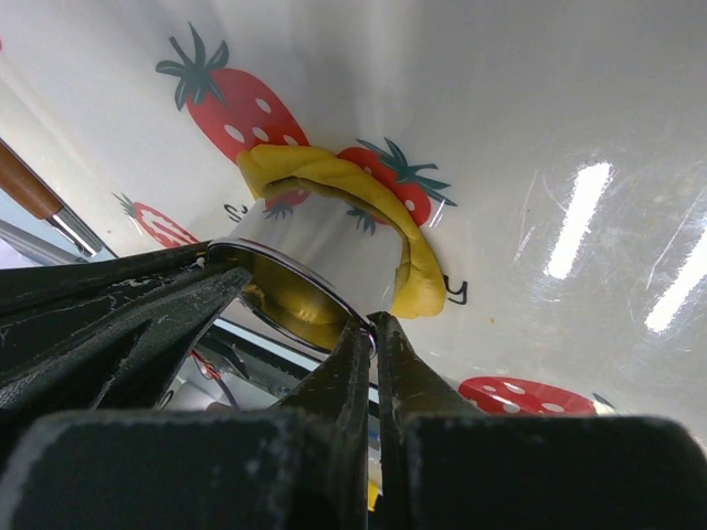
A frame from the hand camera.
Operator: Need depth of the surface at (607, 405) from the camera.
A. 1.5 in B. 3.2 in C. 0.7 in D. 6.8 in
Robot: D
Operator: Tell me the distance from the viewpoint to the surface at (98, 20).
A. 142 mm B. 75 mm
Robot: A
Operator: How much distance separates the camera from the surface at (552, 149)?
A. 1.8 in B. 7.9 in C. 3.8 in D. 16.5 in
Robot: C
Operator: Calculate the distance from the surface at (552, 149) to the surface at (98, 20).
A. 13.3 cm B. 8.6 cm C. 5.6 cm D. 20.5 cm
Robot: A
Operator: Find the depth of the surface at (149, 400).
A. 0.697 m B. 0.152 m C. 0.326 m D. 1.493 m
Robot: B
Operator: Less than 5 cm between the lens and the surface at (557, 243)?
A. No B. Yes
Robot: A
